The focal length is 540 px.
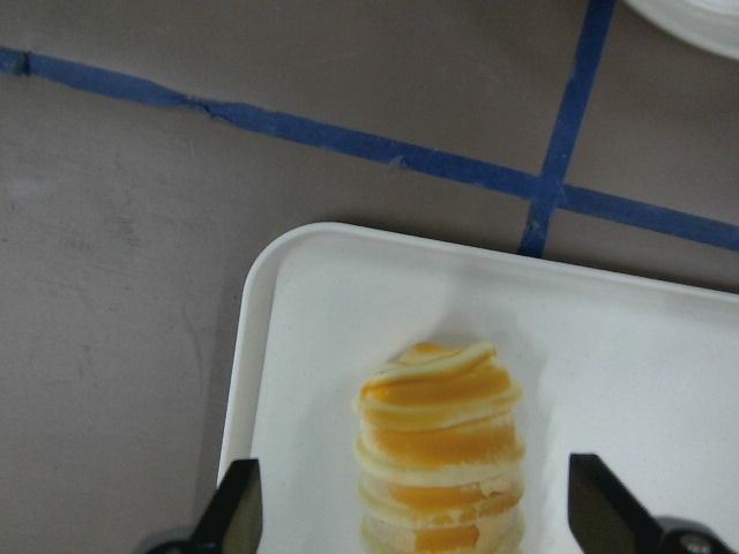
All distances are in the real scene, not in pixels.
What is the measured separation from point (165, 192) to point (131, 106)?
0.116ft

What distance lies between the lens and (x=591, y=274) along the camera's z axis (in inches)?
8.46

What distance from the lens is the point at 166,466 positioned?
242mm

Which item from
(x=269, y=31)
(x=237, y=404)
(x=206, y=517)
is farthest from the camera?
(x=237, y=404)

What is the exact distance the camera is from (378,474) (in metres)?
0.201

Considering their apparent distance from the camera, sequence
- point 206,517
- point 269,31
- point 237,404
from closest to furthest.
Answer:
point 206,517 → point 269,31 → point 237,404

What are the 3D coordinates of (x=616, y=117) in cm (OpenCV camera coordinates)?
(9.6, -6.3, 21.1)

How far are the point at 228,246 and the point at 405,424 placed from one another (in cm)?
10.2

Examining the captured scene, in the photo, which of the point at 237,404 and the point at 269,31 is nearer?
the point at 269,31

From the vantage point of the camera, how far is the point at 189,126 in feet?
0.702

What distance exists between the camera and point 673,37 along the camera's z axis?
0.671ft

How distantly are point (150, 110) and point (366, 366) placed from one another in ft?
0.447

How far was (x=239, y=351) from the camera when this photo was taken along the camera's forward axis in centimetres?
21.5

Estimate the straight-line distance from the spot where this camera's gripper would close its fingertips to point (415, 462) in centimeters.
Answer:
3.7

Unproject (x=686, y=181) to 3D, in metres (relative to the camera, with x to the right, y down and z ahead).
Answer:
(0.126, -0.038, 0.215)

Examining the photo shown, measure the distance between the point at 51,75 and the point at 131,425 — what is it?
150 mm

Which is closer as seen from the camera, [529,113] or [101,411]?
[529,113]

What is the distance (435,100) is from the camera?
0.691ft

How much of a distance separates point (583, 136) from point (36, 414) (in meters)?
0.262

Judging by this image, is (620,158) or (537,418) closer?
(620,158)

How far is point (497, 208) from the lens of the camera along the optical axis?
218mm

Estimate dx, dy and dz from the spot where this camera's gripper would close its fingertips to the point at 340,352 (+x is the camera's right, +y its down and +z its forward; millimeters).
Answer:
(-25, -25, 69)

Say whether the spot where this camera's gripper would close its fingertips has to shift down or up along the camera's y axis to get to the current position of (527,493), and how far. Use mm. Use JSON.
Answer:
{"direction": "down", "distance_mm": 40}

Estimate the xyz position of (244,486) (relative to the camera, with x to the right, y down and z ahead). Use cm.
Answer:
(-3.1, 5.1, 13.0)

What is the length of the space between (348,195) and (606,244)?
108mm

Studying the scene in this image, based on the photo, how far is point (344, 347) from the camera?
0.229 m

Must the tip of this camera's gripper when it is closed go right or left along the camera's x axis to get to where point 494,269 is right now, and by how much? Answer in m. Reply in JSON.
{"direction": "right", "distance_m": 0.039}
